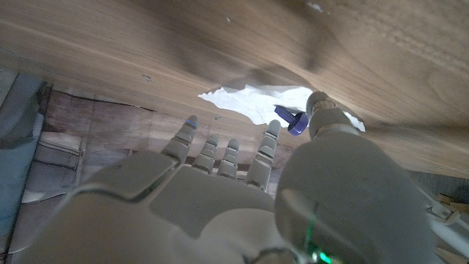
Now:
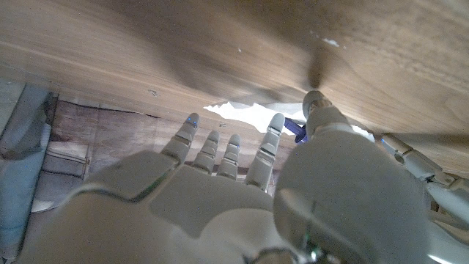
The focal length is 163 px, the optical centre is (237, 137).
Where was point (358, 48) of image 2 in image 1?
[341, 13]
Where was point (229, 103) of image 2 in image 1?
[222, 89]
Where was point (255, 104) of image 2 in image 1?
[247, 86]
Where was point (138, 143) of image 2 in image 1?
[133, 136]
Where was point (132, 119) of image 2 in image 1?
[127, 112]
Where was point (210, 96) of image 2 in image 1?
[204, 81]
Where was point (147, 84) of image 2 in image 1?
[141, 67]
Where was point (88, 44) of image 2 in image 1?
[79, 16]
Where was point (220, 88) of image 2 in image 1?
[213, 70]
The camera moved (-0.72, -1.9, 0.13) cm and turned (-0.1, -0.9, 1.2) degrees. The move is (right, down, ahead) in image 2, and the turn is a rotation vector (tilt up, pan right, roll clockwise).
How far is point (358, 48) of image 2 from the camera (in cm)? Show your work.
Same point in image 1: (341, 13)
Lens distortion: small, but non-square pixels can throw off triangulation
Depth ≈ 8.2 cm
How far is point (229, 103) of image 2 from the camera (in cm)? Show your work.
Same point in image 1: (222, 89)
Lens distortion: small
With the camera's turn undone = (222, 89) rotated by (0.1, 0.9, -1.2) degrees = (224, 89)
Disparity in y = 89 - 103 = -14 px
Pixels from centre = 89 - 137 = -48 px
Depth = (focal length × move down - pixels from centre × move ahead) / disparity = (163 × (-1.9) - (-48) × 0.13) / (-14) = (-309.7 - (-6.24)) / (-14) = -303.46 / (-14) = 21.7 cm
